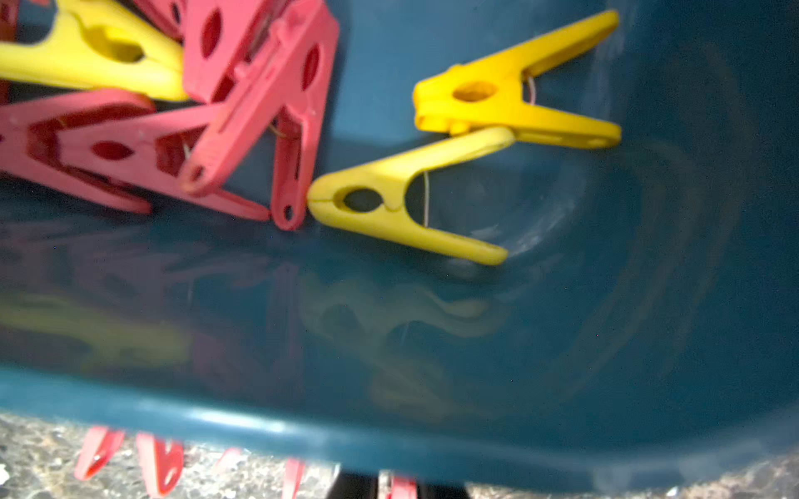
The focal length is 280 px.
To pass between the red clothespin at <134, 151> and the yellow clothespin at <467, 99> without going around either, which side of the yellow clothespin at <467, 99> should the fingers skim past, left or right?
left
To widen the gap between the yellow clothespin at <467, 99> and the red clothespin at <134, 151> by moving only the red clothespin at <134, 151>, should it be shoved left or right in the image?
left
